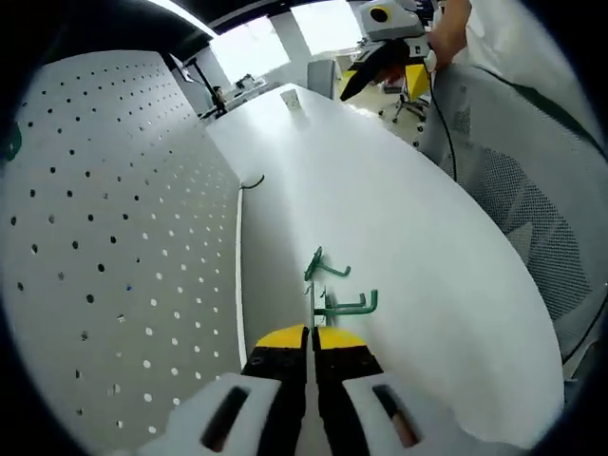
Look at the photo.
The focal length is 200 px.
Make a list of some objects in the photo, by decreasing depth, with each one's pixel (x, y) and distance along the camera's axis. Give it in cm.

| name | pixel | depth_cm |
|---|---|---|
| gray mesh chair | [321, 73] | 73.7 |
| small white box | [290, 98] | 68.3 |
| green pegboard hook | [316, 262] | 23.3 |
| green pegboard hook | [330, 302] | 20.5 |

